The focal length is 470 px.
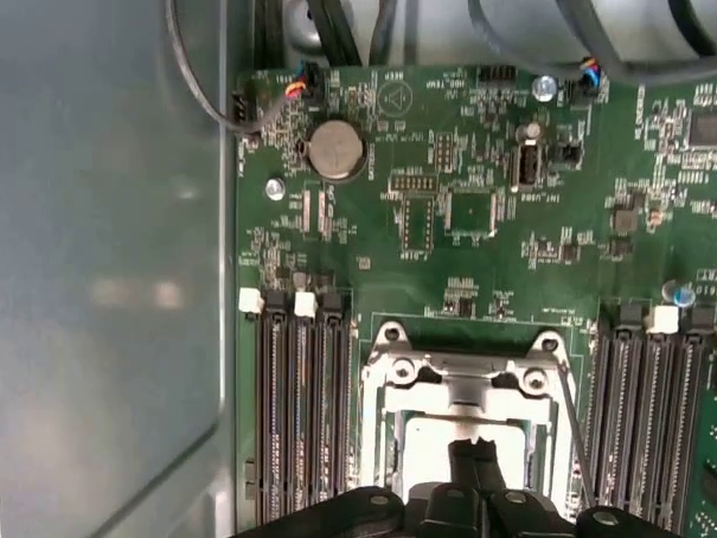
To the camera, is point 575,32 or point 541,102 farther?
point 541,102

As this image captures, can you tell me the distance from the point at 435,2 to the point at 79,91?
0.129 m

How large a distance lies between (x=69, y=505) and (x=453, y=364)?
118 mm

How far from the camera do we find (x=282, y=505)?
18.8 centimetres

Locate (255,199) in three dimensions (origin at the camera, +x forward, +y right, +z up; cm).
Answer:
(17.8, -3.9, 2.6)

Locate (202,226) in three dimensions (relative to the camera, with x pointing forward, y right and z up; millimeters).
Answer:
(162, -54, 14)

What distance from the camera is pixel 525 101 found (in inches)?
6.24

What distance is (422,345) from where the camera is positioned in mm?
173

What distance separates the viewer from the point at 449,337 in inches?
6.71

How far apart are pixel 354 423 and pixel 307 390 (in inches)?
0.88

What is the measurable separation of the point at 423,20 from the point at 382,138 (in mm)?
49

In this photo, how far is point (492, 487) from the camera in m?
0.118

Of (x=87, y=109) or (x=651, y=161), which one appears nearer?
(x=87, y=109)

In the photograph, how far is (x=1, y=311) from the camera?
0.087 meters

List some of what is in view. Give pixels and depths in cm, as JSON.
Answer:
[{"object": "coin battery", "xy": [337, 149], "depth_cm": 16.5}, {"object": "cpu", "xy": [428, 446], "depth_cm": 16.7}, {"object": "cover", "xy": [453, 369], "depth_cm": 16.6}]

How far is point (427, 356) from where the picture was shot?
167 mm

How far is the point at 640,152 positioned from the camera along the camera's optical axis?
15.4 centimetres

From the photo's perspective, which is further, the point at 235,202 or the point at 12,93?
the point at 235,202
